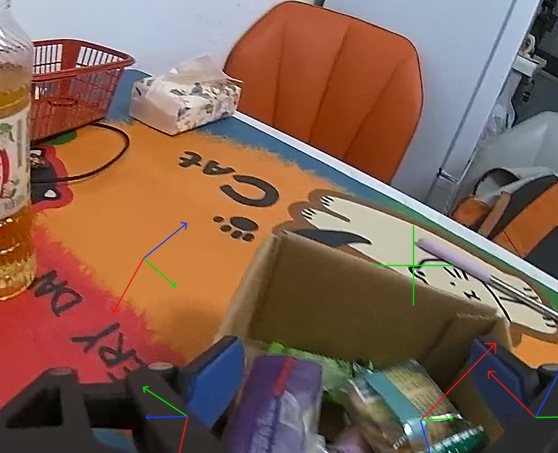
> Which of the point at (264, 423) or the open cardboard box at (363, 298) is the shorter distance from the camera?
point at (264, 423)
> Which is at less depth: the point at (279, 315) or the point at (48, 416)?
point at (48, 416)
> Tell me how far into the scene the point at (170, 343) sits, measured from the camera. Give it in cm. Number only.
30.8
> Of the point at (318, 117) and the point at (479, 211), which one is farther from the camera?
point at (318, 117)
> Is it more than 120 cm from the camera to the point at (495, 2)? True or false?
False.
